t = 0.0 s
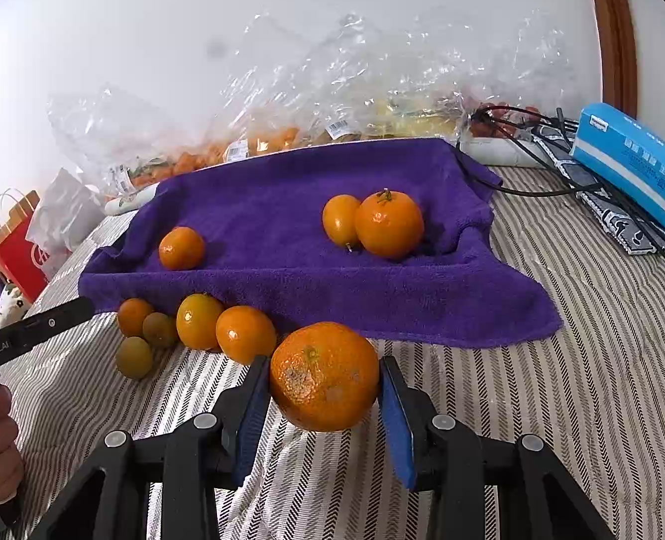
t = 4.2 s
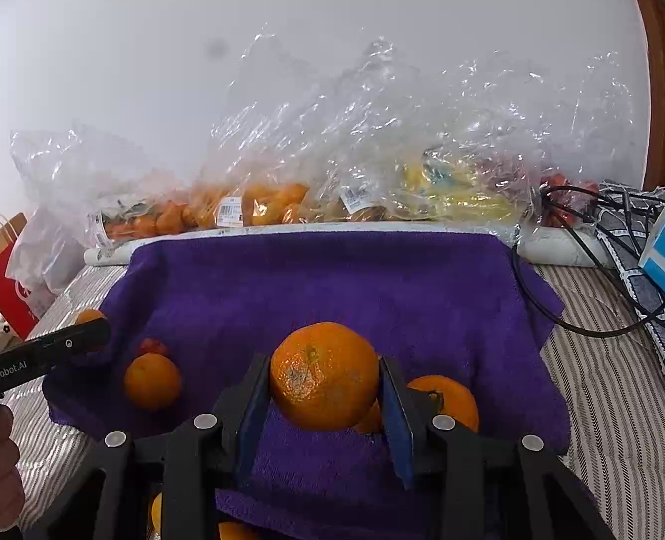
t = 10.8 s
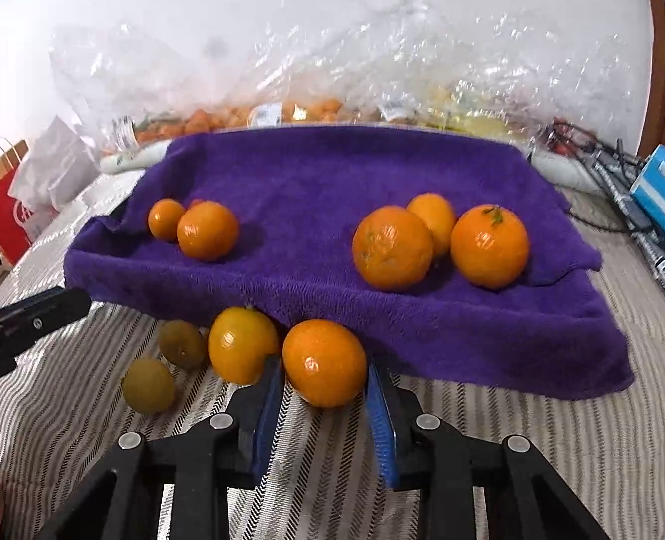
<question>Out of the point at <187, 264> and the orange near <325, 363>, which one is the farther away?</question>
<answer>point at <187, 264></answer>
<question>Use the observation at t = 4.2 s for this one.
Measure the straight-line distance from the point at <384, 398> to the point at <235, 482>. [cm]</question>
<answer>5.9</answer>
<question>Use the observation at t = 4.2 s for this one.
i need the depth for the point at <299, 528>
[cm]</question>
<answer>8.4</answer>
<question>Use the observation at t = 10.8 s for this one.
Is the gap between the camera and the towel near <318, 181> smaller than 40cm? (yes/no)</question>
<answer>yes</answer>
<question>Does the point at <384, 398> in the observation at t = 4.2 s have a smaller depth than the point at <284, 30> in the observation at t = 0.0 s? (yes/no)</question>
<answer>yes</answer>
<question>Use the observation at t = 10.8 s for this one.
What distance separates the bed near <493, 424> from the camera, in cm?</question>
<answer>10.9</answer>
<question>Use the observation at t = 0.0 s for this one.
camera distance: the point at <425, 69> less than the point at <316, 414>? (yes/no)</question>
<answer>no</answer>
